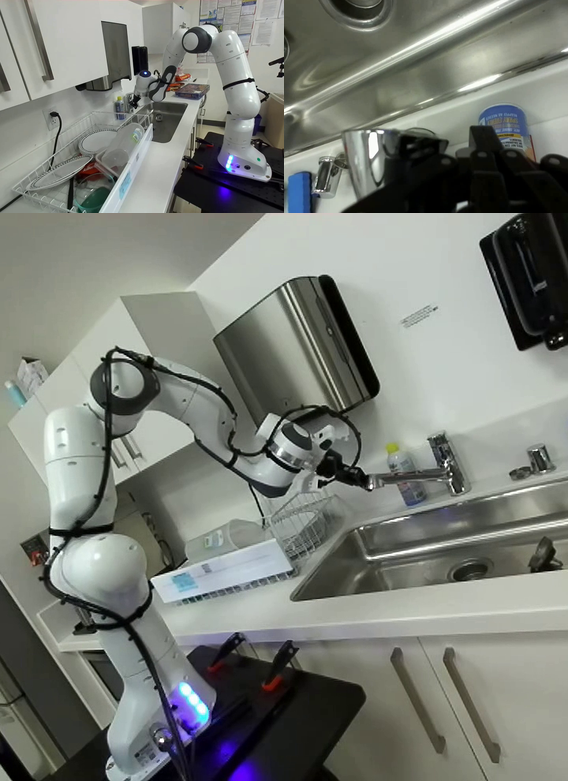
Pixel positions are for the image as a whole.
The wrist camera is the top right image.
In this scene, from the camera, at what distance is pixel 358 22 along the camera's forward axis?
438 millimetres

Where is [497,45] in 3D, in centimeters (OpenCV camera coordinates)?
(9.7, -8.3, 35.5)

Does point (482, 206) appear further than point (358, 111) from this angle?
No

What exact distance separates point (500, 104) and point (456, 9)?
0.161 metres

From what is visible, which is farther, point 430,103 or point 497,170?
point 430,103

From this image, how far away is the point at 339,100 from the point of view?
53.6 centimetres

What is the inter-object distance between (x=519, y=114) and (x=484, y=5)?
0.162 m

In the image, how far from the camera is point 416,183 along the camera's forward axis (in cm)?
10.3

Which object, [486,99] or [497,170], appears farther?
[486,99]

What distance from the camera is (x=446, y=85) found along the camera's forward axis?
1.298 ft

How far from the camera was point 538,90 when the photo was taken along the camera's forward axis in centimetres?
32.4

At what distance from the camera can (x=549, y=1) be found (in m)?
0.324

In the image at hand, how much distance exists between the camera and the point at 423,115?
401mm

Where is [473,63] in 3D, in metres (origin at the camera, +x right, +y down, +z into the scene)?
(0.069, -0.061, 0.372)

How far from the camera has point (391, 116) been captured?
43.9 centimetres

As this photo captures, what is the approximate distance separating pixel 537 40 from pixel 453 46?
0.401 feet

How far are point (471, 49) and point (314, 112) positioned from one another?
0.382 meters
